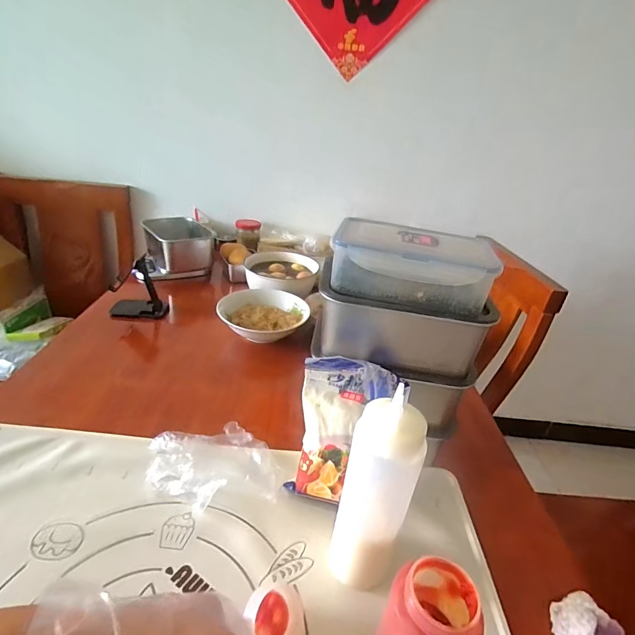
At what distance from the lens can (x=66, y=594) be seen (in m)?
0.18

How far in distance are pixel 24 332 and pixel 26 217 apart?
0.43m

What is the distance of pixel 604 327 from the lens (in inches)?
71.22

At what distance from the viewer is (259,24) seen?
5.362 ft

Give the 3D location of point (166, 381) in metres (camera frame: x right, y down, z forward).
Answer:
(-0.270, 0.114, 0.693)

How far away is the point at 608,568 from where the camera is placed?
1012mm

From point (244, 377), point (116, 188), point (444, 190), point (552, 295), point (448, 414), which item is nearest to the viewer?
point (448, 414)

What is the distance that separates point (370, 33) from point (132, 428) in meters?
1.21

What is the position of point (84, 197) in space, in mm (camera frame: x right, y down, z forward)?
(-813, -418, 1355)

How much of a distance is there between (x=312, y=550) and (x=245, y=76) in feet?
5.79

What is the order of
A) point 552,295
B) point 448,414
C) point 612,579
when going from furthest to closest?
point 612,579 > point 552,295 > point 448,414

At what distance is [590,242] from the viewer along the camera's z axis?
70.83 inches

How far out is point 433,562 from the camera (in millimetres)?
299

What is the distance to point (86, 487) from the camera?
0.50 m

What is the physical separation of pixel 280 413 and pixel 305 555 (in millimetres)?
236

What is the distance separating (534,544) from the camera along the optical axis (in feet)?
1.58

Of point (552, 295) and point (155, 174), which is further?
point (155, 174)

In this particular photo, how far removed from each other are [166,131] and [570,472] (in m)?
2.17

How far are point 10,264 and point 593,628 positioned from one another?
1622 millimetres

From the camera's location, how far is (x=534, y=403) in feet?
6.09

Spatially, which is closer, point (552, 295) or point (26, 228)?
point (552, 295)

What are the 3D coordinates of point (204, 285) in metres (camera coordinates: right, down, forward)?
(-0.324, -0.091, 1.108)

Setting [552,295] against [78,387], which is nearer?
[78,387]
